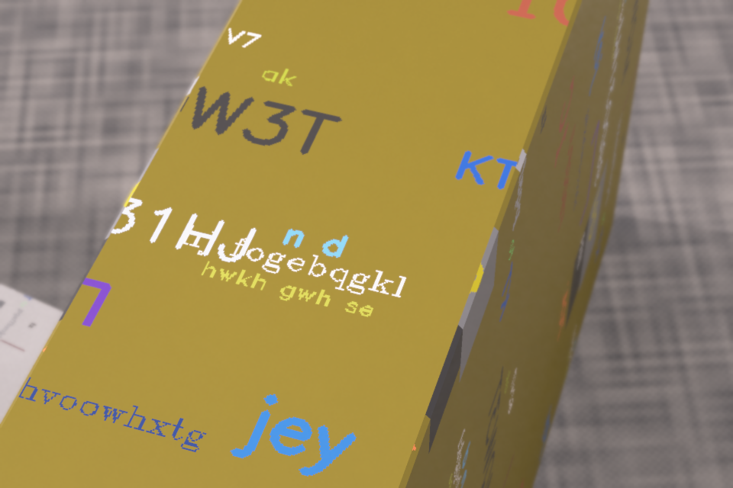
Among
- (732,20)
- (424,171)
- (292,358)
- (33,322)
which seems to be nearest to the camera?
(292,358)

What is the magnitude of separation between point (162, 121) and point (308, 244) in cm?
30.1

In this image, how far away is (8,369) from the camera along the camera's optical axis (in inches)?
17.94

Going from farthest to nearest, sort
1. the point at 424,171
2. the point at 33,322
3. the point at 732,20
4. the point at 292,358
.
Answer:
the point at 732,20, the point at 33,322, the point at 424,171, the point at 292,358

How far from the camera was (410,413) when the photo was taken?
244 millimetres

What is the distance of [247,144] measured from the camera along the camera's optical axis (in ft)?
0.92

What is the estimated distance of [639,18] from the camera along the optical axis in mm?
439

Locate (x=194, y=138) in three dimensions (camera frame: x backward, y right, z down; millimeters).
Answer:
(-281, -29, -18)

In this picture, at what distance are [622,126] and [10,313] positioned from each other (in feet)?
0.59

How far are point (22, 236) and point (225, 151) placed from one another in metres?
0.26

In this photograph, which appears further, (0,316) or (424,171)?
(0,316)

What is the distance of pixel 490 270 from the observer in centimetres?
27.0

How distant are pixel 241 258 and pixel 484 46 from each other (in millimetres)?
64

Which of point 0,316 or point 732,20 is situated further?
point 732,20

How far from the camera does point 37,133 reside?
0.55 metres

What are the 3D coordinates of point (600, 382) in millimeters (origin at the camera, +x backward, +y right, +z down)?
(-487, 68, 40)

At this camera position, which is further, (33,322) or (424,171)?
(33,322)

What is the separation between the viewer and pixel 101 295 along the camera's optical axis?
0.26 m

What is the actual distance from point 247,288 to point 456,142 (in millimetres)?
46

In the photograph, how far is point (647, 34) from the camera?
23.07 inches

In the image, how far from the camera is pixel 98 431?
0.24 m

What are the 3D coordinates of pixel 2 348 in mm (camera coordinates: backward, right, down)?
(-460, -100, 29)

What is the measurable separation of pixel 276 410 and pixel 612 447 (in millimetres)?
245
